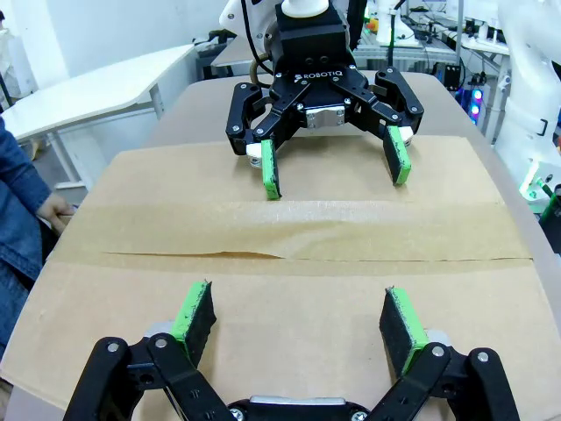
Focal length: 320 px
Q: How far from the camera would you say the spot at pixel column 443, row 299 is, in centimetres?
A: It's about 14.0 cm away.
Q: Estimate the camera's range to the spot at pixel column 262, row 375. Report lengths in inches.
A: 5.3 in or so.
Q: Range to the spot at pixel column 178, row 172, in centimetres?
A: Close to 25.8 cm.
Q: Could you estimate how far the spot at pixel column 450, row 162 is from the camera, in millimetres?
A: I'd say 230 mm.
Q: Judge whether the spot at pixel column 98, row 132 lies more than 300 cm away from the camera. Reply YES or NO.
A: NO
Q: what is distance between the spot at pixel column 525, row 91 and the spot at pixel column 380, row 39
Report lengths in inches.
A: The distance is about 44.3 in.
